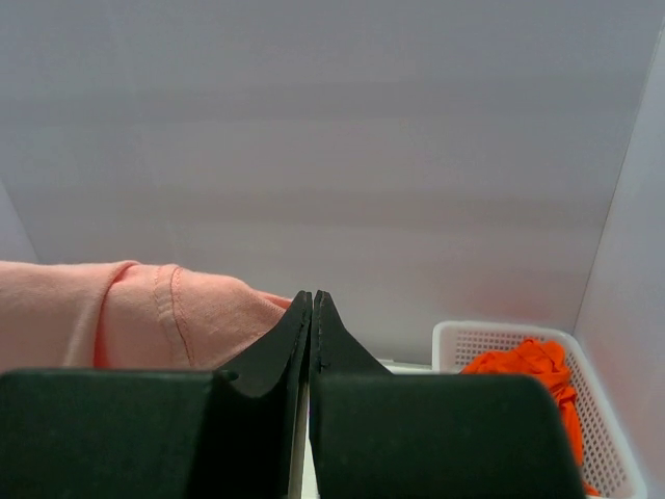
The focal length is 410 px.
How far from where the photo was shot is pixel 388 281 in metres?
0.81

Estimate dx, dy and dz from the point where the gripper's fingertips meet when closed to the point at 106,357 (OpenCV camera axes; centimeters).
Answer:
(-7.9, 2.1, 0.2)

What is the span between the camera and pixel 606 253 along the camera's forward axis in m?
0.66

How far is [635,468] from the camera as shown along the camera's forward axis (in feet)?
1.76

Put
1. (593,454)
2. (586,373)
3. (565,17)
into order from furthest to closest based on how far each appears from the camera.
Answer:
1. (586,373)
2. (593,454)
3. (565,17)

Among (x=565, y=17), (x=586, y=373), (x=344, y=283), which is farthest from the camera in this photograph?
(x=344, y=283)

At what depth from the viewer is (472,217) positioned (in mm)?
705

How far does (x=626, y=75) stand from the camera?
21.98 inches

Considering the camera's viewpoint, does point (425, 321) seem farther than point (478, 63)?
Yes

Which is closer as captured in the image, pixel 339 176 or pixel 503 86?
pixel 503 86

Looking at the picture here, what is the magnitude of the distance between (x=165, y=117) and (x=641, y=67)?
0.74 m

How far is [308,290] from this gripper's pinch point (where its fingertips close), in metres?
0.71

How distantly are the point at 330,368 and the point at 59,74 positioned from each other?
883 mm

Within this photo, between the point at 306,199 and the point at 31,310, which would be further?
the point at 306,199

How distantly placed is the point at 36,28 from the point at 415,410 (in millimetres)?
927

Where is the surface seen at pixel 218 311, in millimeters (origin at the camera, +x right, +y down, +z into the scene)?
(-43, 21, 154)

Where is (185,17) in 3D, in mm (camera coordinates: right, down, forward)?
(-232, -376, 635)

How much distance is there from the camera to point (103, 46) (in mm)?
683

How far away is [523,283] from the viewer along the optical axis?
0.75m

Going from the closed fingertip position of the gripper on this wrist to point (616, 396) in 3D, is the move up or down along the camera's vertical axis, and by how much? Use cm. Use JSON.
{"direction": "down", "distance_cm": 19.7}

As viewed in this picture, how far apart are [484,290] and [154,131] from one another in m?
0.68

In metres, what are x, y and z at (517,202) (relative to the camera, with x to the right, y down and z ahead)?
(0.309, -0.089, 0.676)

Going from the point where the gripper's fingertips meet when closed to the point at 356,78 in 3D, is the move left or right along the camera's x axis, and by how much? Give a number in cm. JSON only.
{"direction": "right", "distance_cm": 4.4}

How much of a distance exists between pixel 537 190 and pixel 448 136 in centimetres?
17.3

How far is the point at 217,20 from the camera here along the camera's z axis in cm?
62.8

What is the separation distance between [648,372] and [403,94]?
0.52m

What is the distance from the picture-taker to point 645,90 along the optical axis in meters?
0.56
